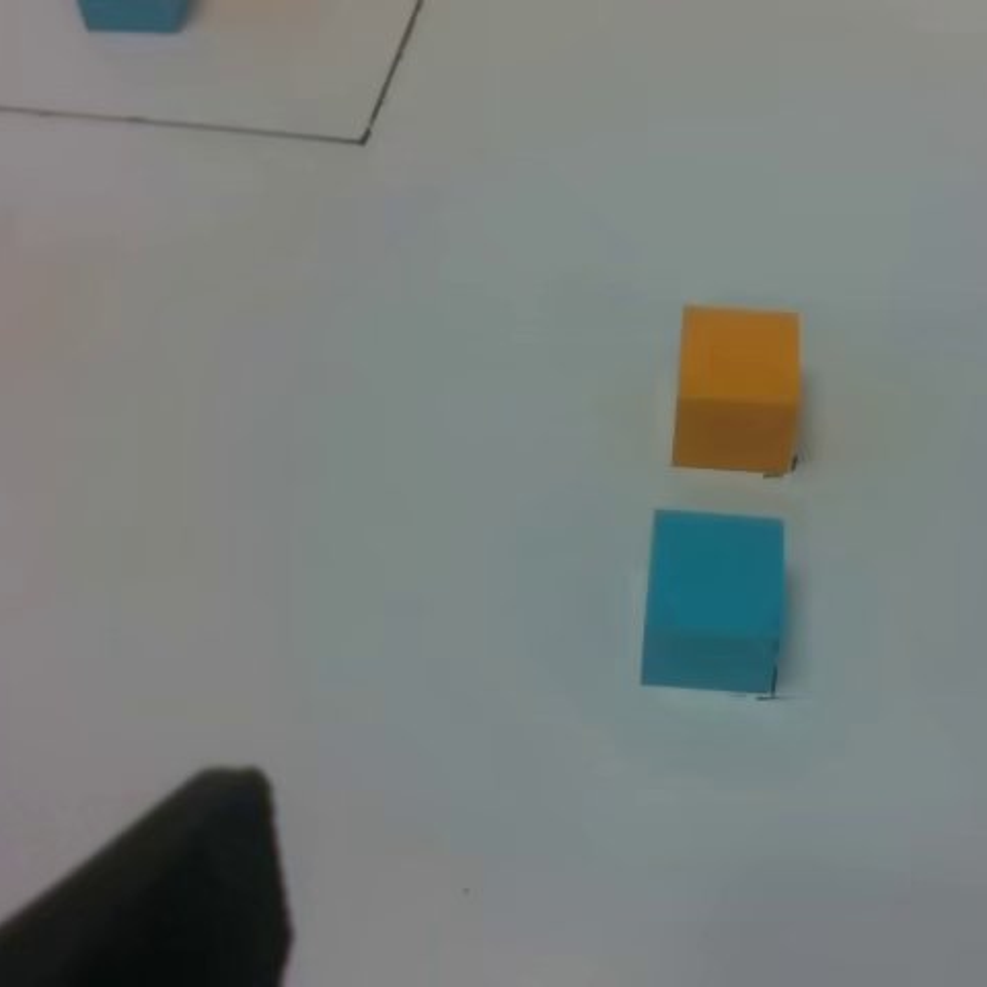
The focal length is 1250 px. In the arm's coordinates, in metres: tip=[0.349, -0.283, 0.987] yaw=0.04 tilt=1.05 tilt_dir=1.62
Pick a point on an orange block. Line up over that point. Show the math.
Orange block: pixel (737, 406)
Going straight down, the gripper lands: below the picture
Offset right in the picture ~ 0.032 m
Offset up in the picture ~ 0.223 m
Picture right, in the arm's axes = (cos(yaw), sin(yaw)) = (cos(0.04), sin(0.04)) = (0.999, 0.040)
Picture up, in the arm's axes = (-sin(yaw), cos(yaw)) = (-0.040, 0.999)
Move = offset right * picture right + offset up * picture up = 0.032 * (0.999, 0.040) + 0.223 * (-0.040, 0.999) = (0.023, 0.224) m
New position = tip + move = (0.349, -0.283) + (0.023, 0.224) = (0.372, -0.059) m
Distance to move = sqrt(0.023**2 + 0.224**2) = 0.225 m
Already lined up (within 0.02 m)? 0.225 >= 0.02, so no
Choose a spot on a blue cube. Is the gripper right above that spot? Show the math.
Blue cube: pixel (714, 628)
Going straight down, the gripper lands: below the picture
Offset right in the picture ~ 0.021 m
Offset up in the picture ~ 0.140 m
Picture right, in the arm's axes = (cos(yaw), sin(yaw)) = (cos(0.04), sin(0.04)) = (0.999, 0.040)
Picture up, in the arm's axes = (-sin(yaw), cos(yaw)) = (-0.040, 0.999)
Move = offset right * picture right + offset up * picture up = 0.021 * (0.999, 0.040) + 0.140 * (-0.040, 0.999) = (0.015, 0.141) m
New position = tip + move = (0.349, -0.283) + (0.015, 0.141) = (0.364, -0.142) m
Distance to move = sqrt(0.015**2 + 0.141**2) = 0.142 m
Lined up (within 0.02 m)? 0.142 >= 0.02, so no
